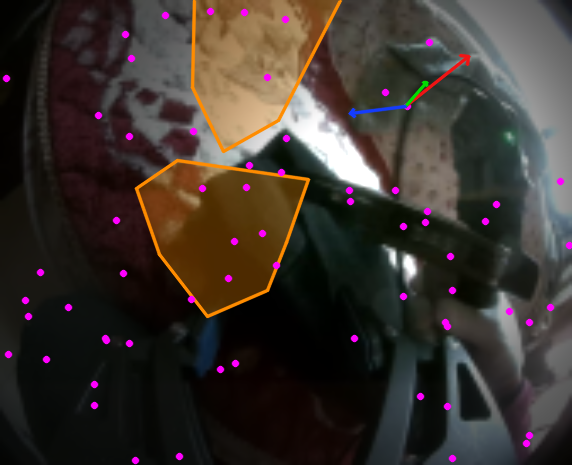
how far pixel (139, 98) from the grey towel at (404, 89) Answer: Around 0.482 m.
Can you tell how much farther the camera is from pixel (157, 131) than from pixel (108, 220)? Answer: Around 0.026 m.
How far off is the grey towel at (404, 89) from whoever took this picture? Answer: Around 0.346 m.
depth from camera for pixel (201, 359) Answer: Around 0.067 m.
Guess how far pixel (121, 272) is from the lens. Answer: Around 0.087 m.
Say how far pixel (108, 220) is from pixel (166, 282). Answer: Around 0.046 m.
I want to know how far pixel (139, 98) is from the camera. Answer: Around 0.114 m.
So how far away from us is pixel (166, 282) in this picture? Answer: Around 0.098 m.
